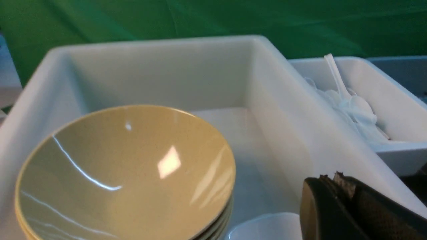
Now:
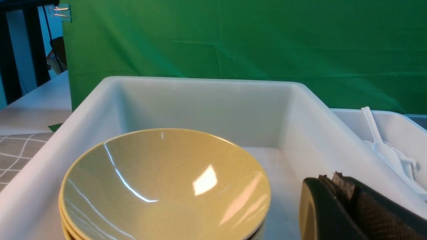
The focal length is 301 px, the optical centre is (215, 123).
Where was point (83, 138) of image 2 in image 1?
[32, 129]
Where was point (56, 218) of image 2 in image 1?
[16, 222]
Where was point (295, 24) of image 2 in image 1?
out of view
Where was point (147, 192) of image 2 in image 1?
[112, 178]
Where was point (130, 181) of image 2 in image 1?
[92, 168]
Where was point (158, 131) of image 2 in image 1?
[114, 111]
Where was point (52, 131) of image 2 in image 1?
[5, 116]
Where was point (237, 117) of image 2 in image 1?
[200, 79]
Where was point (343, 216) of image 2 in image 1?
on the gripper
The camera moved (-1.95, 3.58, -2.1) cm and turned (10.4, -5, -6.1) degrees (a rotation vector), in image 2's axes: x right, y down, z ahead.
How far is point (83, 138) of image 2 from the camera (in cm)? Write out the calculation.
Match in image 1: (32, 129)
Lens distortion: small
Without the rotation = (32, 129) rotated by (-10.4, 5, 6.1) degrees = (62, 165)
Shift in y = 165 - 138 = 27 px
Pixels from centre = 165 - 123 = 42 px
Depth = (focal length * move down - pixels from centre * move ahead) / shift = (301 * 3.58 - 42 * (-2.1)) / 27 = (1077.58 - (-88.2)) / 27 = 1165.78 / 27 = 43.2 cm
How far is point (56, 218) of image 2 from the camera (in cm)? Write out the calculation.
Match in image 1: (16, 222)
Lens distortion: small
Without the rotation = (16, 222) rotated by (-10.4, 5, 6.1) degrees = (27, 258)
Shift in y = 258 - 218 = 40 px
Pixels from centre = 258 - 123 = 135 px
Depth = (focal length * move down - pixels from centre * move ahead) / shift = (301 * 3.58 - 135 * (-2.1)) / 40 = (1077.58 - (-283.5)) / 40 = 1361.08 / 40 = 34.0 cm
